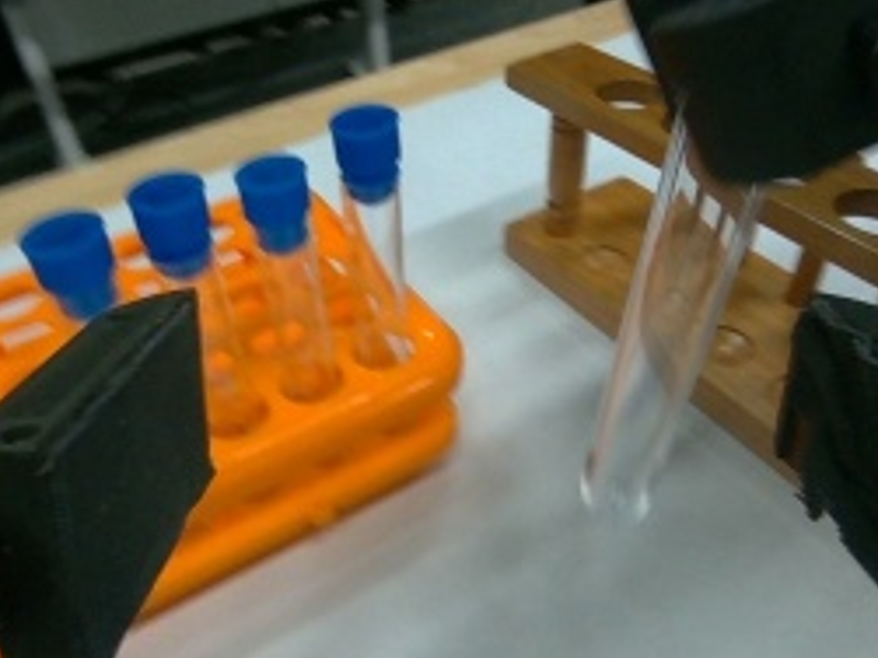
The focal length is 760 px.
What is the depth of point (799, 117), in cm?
8.4
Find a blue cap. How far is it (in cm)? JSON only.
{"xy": [365, 124], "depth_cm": 17.4}
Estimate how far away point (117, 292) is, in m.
0.16
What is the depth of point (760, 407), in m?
0.24
